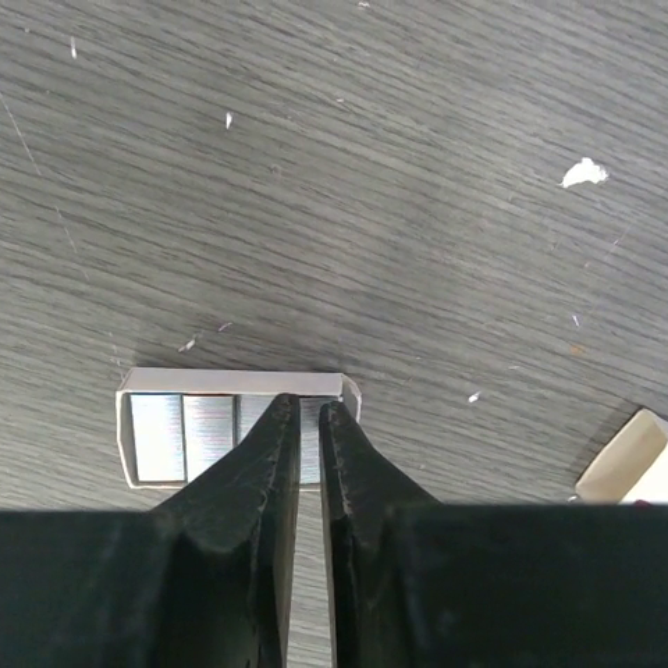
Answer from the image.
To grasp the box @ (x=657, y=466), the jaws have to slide right.
